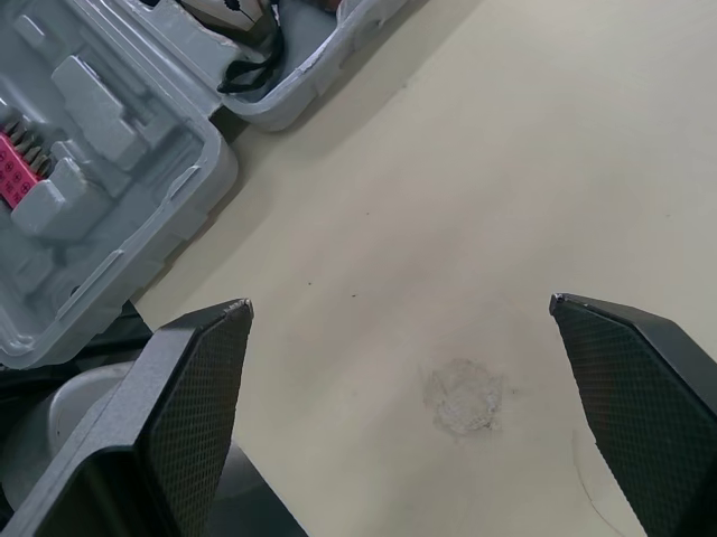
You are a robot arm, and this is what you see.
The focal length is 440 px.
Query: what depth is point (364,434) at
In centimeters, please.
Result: 14 cm
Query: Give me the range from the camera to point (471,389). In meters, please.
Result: 0.14 m
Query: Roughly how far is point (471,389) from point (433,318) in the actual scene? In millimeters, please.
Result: 25 mm
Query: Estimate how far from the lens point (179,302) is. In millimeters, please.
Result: 167 mm
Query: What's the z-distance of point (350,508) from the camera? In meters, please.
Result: 0.14 m
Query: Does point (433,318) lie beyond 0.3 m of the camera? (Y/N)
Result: N
